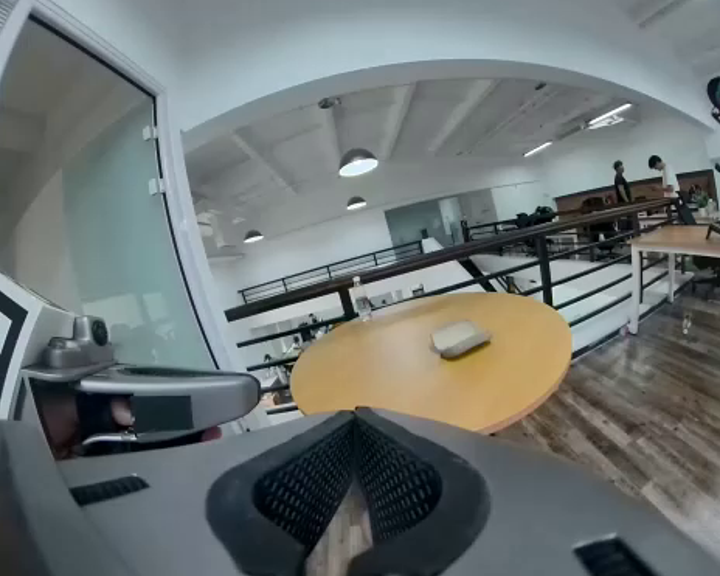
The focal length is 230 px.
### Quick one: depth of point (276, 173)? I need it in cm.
480.5

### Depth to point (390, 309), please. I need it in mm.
1278

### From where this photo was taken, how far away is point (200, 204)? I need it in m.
4.215

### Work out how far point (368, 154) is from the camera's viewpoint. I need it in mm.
2625

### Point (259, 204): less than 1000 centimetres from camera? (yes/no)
yes

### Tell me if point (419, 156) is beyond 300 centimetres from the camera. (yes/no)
yes

